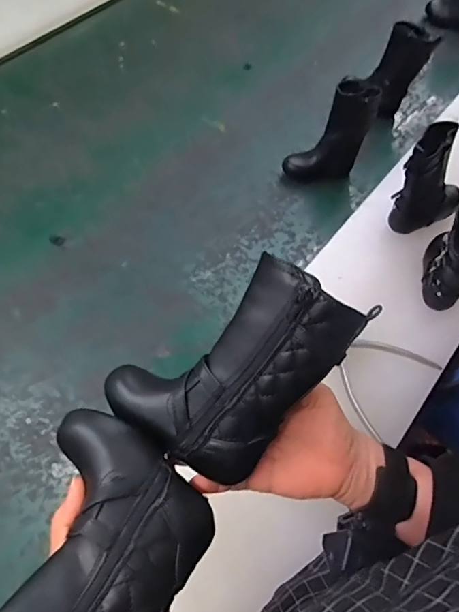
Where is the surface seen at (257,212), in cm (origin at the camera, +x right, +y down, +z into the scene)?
(5.1, -16.9, 82.3)

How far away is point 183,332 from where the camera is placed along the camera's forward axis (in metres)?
0.702

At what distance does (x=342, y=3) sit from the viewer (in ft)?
4.020

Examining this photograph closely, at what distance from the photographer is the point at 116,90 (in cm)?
100.6

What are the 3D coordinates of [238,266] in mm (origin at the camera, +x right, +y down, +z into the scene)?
(14, -68, 769)

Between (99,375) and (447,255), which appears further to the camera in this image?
(99,375)

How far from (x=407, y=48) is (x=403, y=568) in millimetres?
912

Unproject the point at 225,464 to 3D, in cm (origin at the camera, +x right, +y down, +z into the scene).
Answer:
(-0.3, 11.8, 33.7)

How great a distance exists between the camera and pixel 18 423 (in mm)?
627

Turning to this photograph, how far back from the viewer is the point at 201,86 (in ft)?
3.393

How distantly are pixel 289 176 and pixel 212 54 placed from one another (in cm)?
47.8

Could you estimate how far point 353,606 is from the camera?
0.299m

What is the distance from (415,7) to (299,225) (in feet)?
2.928

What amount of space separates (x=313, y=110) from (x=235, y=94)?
193mm

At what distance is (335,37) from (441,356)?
837 mm

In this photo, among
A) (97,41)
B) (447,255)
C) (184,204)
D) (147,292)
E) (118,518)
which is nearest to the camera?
(118,518)

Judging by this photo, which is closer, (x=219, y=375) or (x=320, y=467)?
(x=219, y=375)

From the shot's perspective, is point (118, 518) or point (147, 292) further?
point (147, 292)

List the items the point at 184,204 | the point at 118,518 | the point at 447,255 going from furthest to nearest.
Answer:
the point at 184,204 → the point at 447,255 → the point at 118,518

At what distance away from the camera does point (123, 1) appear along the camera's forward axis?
114.2 centimetres

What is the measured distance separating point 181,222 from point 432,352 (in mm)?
463

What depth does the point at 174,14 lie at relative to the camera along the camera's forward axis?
1170 millimetres

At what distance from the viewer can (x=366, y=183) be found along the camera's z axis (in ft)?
2.825
